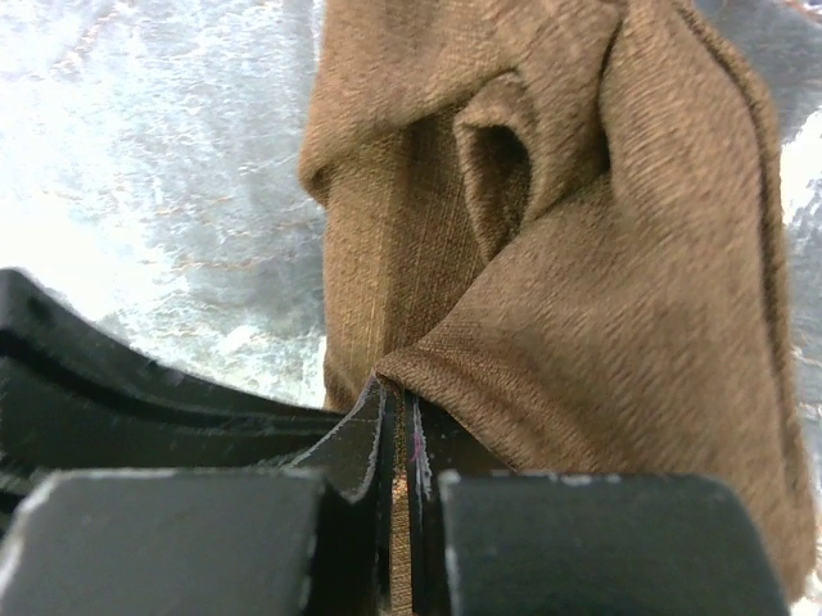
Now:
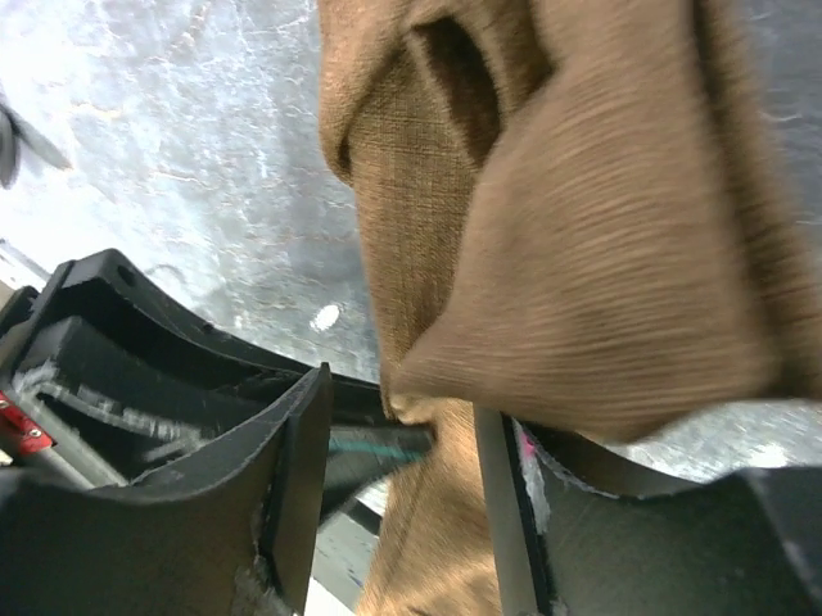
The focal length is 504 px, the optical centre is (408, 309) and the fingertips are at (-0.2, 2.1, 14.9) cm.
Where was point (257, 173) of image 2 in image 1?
[151, 199]
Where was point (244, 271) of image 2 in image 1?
[139, 297]
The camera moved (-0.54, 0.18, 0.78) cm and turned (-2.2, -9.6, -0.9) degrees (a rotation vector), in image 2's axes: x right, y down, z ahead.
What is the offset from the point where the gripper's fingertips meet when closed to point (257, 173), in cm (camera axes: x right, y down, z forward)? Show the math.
In image 1: (151, 199)
Lens distortion: small
Corrected for the turn = (151, 199) rotated by (2.2, 9.6, 0.9) degrees = (250, 183)
Parallax in y = 183 − 173 = 10 px
Pixels from centre = 183 − 309 = -126 px
Depth = (focal length × move down − pixels from centre × move ahead) / parallax = (504 × 0.18 − (-126) × 0.78) / 10 = (90.72 − (-98.28)) / 10 = 189 / 10 = 18.9 cm
Right of the camera = (x − centre x) × depth / focal length = (257 − 408) × 18.9 / 504 = -5.7 cm
Down from the camera = (y − centre y) × depth / focal length = (173 − 309) × 18.9 / 504 = -5.1 cm
Offset = (right, down, depth) − fingertips = (-5.7, -5.1, 18.9) − (-0.2, 2.1, 14.9) = (-5.5, -7.2, 4.0) cm
Would closing now pinch that exact spot? no
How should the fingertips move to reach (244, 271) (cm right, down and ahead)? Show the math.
In image 1: (139, 297)
Lens distortion: small
Corrected for the turn = (139, 297) rotated by (2.2, 9.6, 0.9) degrees = (239, 276)
Parallax in x = 239 − 244 = -5 px, too small to triangulate
Depth by eye ≈ 23.9 cm
Right of the camera = (x − centre x) × depth / focal length = (244 − 408) × 23.9 / 504 = -7.8 cm
Down from the camera = (y − centre y) × depth / focal length = (271 − 309) × 23.9 / 504 = -1.8 cm
Offset = (right, down, depth) − fingertips = (-7.8, -1.8, 23.9) − (-0.2, 2.1, 14.9) = (-7.6, -3.9, 9.0) cm
Would closing now pinch that exact spot? no
